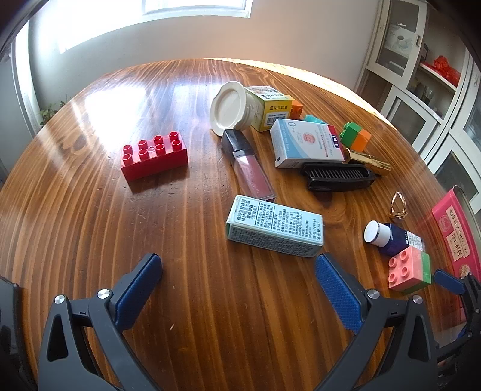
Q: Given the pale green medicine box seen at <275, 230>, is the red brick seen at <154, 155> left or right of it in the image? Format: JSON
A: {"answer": "left"}
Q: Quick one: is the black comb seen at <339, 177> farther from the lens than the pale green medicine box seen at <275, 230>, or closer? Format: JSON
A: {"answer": "farther"}
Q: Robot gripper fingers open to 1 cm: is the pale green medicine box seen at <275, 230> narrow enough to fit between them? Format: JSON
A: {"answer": false}
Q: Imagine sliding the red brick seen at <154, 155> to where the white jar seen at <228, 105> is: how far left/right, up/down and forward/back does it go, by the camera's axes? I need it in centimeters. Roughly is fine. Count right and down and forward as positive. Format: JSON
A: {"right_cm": 6, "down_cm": -7, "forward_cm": 4}
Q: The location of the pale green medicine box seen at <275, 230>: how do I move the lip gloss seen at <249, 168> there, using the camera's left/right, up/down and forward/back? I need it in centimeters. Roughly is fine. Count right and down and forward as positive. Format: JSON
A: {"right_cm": 1, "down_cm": 4, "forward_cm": -4}
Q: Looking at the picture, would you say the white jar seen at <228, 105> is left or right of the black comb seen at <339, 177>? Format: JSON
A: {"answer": "left"}
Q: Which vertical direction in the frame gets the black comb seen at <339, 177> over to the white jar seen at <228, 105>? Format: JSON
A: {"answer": "up"}
